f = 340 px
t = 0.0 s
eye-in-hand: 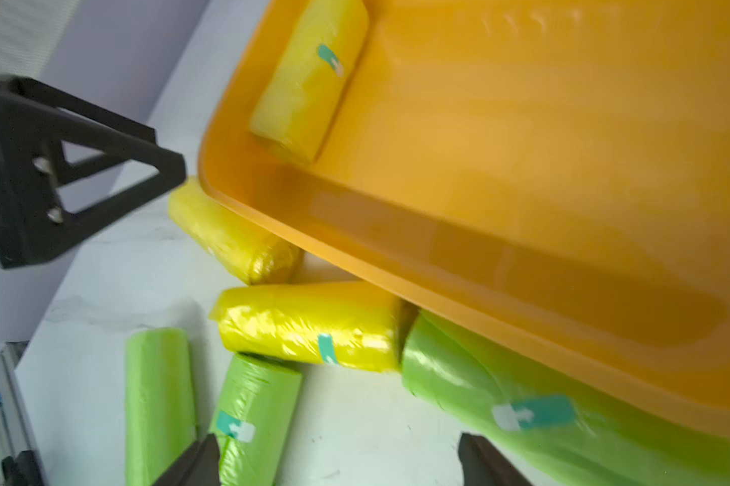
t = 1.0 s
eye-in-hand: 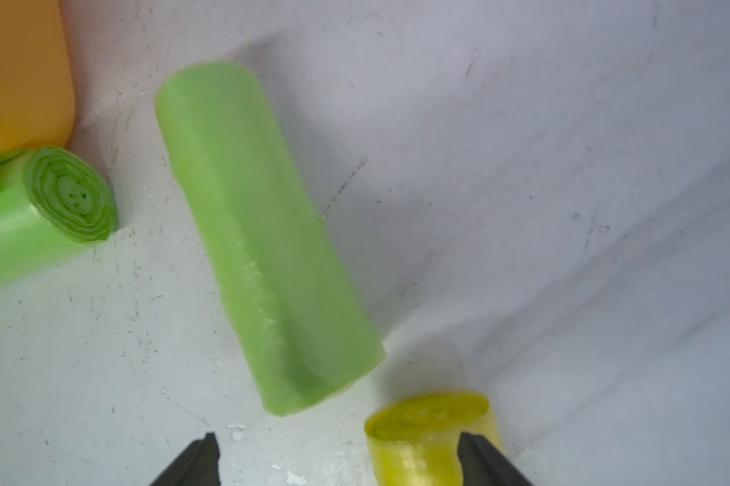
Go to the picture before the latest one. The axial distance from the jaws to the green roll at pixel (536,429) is 32 millimetres.
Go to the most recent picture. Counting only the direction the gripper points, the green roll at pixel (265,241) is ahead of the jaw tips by 59 millimetres.
